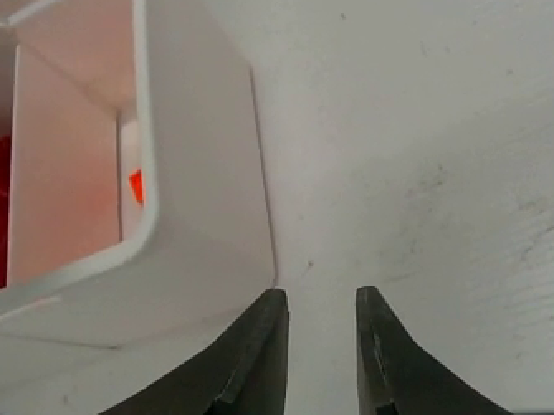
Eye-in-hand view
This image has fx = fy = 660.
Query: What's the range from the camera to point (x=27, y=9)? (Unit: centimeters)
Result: 28.1 cm.
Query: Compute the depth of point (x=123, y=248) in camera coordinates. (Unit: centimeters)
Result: 18.8 cm.
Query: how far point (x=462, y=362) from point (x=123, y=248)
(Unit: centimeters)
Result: 12.0 cm.
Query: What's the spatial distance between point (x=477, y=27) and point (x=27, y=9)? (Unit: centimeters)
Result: 18.5 cm.
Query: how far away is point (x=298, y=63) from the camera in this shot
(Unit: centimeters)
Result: 30.2 cm.
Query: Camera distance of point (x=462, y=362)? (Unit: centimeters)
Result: 22.1 cm.
